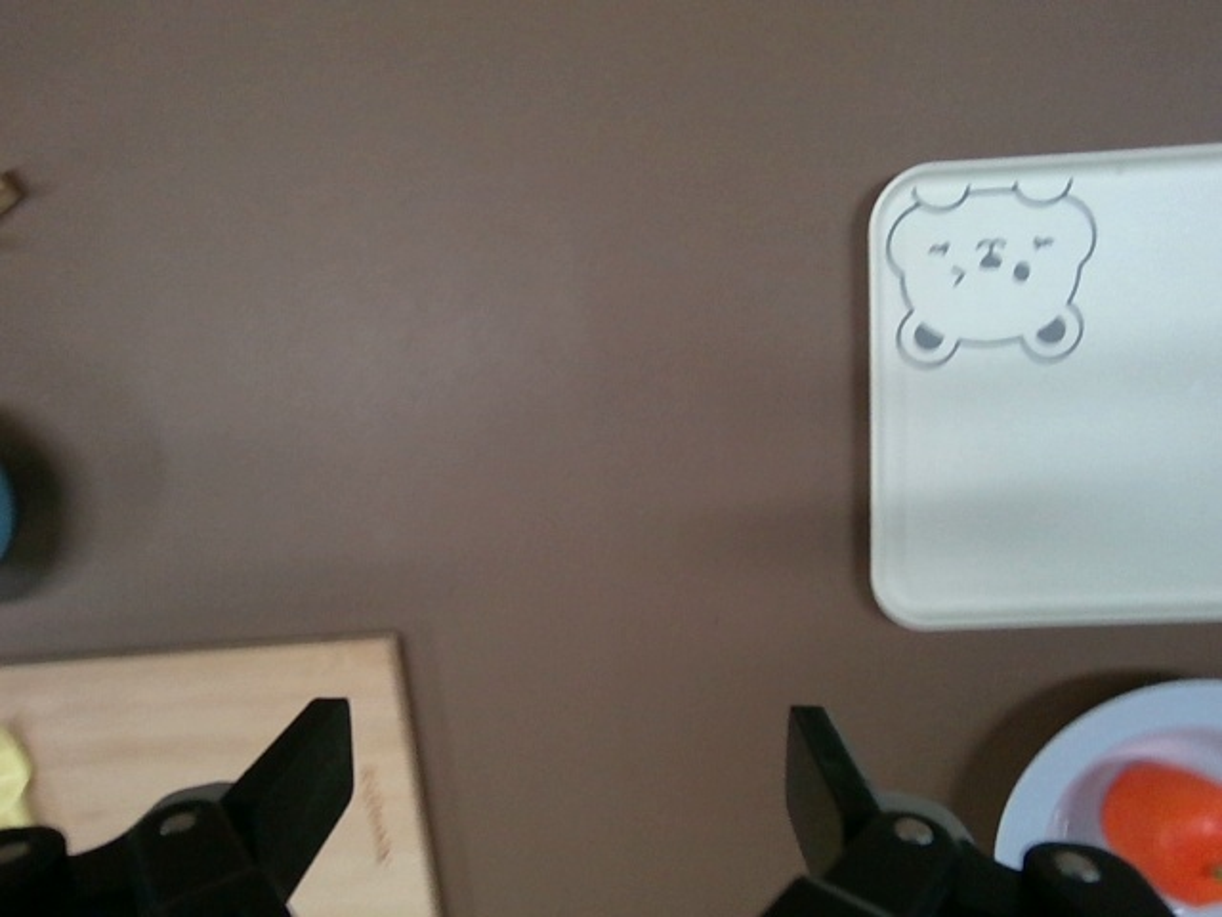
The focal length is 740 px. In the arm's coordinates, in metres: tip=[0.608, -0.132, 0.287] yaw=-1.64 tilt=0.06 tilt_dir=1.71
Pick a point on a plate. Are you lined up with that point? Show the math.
Plate: at (1169, 725)
Going straight down, the gripper lands at: (630, 520)
Offset right in the image ≈ 0.313 m
Offset up in the image ≈ -0.121 m
Image right, in the arm's axes = (cos(yaw), sin(yaw)) = (cos(-1.64), sin(-1.64)) = (-0.069, -0.998)
Image up, in the arm's axes = (-sin(yaw), cos(yaw)) = (0.998, -0.069)
Move = offset right * image right + offset up * image up = 0.313 * (-0.069, -0.998) + (-0.121) * (0.998, -0.069) = (-0.142, -0.304) m
New position = tip + move = (0.608, -0.132) + (-0.142, -0.304) = (0.466, -0.436) m
Distance to move = sqrt((-0.142)^2 + (-0.304)^2) = 0.336 m
Lined up (within 0.02 m)? 0.336 >= 0.02, so no
